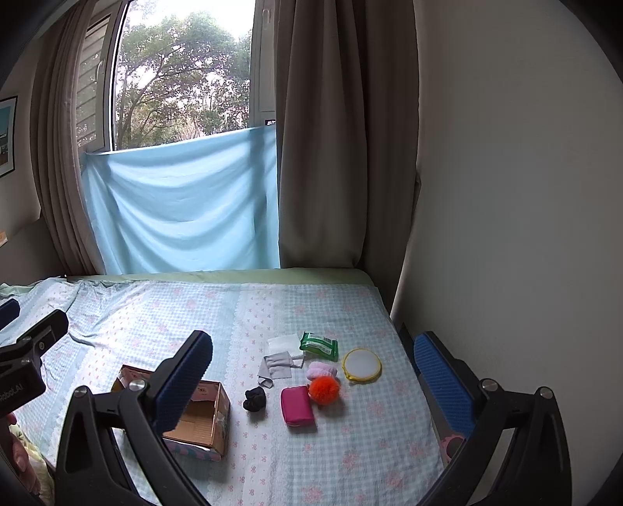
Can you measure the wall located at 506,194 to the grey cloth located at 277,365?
764mm.
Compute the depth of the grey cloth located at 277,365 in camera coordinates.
640mm.
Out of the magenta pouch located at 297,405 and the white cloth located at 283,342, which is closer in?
The magenta pouch.
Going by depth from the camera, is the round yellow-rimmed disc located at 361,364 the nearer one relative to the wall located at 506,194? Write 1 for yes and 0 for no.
0
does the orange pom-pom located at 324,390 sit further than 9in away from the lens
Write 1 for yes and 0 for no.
1
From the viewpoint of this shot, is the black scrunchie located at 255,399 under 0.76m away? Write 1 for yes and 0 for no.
1
